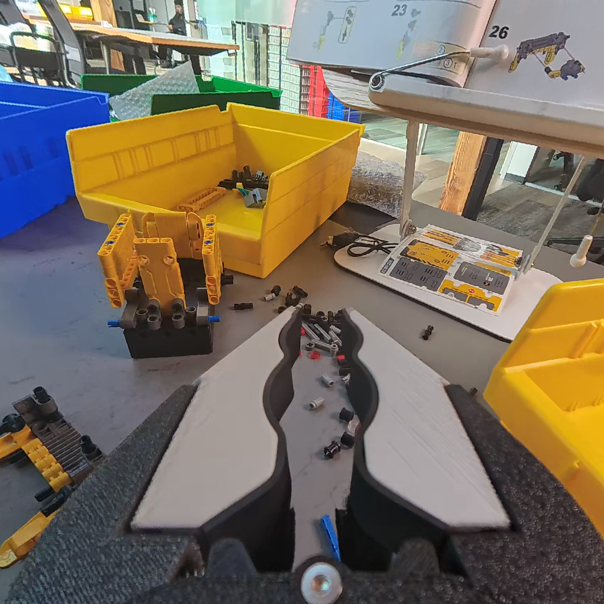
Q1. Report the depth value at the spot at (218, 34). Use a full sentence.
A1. The camera is separated from the spot at (218, 34) by 551.3 cm.

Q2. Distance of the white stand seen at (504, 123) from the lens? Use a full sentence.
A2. Along the camera's viewing axis, the white stand seen at (504, 123) is 28.3 cm out.

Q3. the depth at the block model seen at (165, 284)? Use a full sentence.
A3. As far as I can tell, the block model seen at (165, 284) is 26.0 cm from the camera.

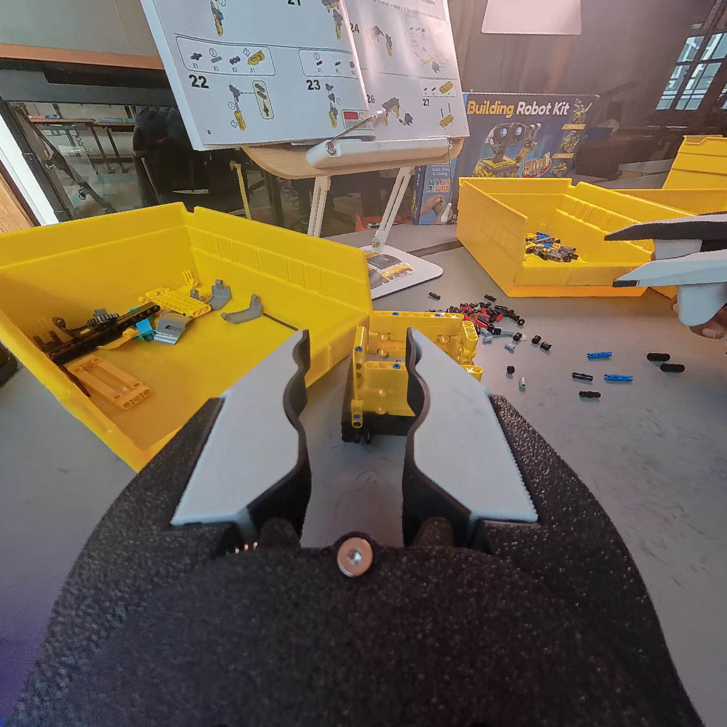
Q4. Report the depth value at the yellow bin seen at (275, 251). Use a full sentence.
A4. The camera is separated from the yellow bin seen at (275, 251) by 31.5 cm.

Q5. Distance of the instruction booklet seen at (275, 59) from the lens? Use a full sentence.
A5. Along the camera's viewing axis, the instruction booklet seen at (275, 59) is 25.1 cm out.

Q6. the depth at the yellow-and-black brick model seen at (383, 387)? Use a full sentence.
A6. As far as I can tell, the yellow-and-black brick model seen at (383, 387) is 19.4 cm from the camera.

